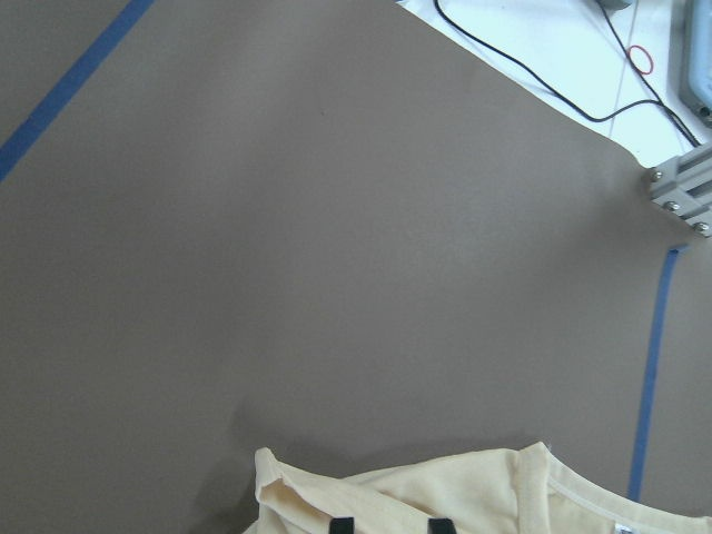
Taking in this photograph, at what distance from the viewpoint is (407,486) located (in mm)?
266

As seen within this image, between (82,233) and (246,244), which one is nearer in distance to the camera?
(82,233)

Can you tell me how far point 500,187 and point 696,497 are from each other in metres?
0.241

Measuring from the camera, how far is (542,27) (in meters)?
0.594

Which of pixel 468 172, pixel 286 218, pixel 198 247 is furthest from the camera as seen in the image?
pixel 468 172

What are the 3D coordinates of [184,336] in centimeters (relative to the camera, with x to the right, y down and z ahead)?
(-8.4, 3.2, 25.2)

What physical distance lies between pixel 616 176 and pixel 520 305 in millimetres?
151

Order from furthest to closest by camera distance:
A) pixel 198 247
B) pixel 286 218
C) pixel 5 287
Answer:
pixel 286 218 → pixel 198 247 → pixel 5 287

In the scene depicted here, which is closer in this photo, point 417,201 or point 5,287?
point 5,287

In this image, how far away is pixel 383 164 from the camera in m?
0.325

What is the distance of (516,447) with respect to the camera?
30.0cm

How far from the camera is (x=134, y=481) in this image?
0.743 ft

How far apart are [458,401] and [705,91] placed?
57.1 cm

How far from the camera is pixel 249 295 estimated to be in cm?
27.0

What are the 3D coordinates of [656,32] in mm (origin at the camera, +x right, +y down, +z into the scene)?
(395, -312, 677)

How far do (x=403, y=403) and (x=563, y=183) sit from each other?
0.208m

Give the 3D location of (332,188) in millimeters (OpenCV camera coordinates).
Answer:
(-14, -48, 306)

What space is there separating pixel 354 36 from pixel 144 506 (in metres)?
0.302

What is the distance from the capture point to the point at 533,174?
370 millimetres

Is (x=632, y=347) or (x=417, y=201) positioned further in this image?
(x=632, y=347)

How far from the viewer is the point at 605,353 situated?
34.5cm

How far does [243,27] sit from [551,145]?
23.1 centimetres

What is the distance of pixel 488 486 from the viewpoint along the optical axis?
0.284m
